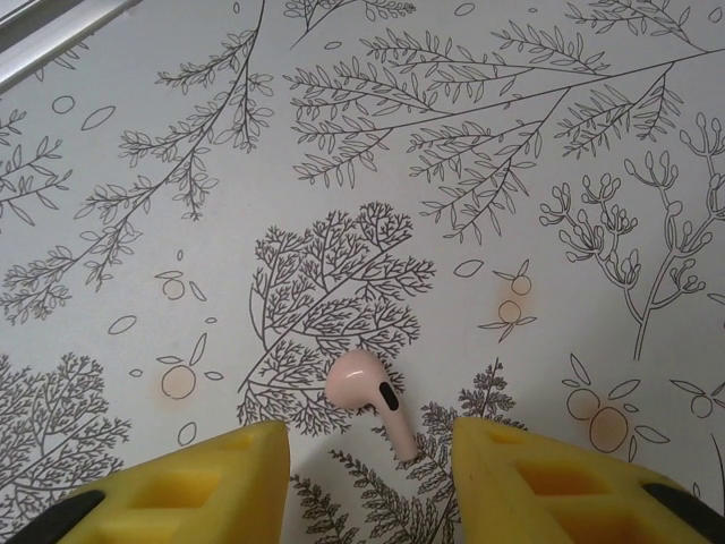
Question: What's the remaining forward stroke to the earbud? I need it in millimetres.
Answer: approximately 22 mm

